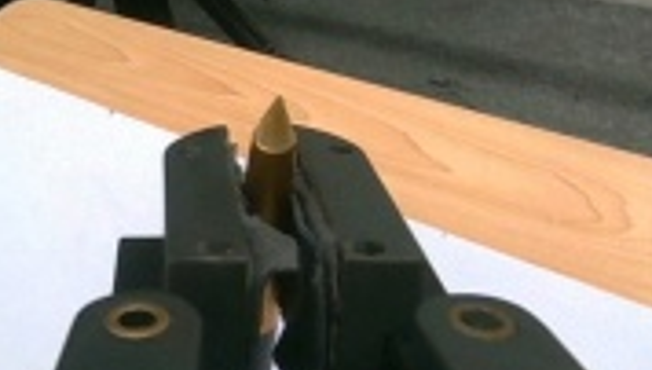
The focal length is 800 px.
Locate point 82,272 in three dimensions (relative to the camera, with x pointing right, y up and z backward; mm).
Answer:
(-111, -40, -353)

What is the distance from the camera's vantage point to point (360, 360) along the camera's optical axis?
0.08 meters

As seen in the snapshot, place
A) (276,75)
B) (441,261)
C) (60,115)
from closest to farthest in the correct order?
(441,261)
(60,115)
(276,75)

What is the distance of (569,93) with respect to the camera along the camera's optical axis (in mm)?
1458

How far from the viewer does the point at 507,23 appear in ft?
5.29

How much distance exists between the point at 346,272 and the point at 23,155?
0.38 m

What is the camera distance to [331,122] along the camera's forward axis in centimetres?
44.8

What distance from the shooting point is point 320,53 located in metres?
1.61

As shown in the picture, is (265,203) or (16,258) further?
(16,258)

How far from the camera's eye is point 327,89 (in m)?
0.47

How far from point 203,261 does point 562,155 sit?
357 millimetres

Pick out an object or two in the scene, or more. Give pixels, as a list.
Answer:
- pen (272, 141)

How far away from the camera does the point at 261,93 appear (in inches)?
18.54

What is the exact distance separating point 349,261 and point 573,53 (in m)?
1.53

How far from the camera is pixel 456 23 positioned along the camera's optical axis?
1.63 m

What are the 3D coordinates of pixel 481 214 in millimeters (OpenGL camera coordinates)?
(70, -13, -389)

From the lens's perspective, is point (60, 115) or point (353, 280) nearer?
point (353, 280)

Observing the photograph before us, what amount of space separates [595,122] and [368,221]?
1385mm
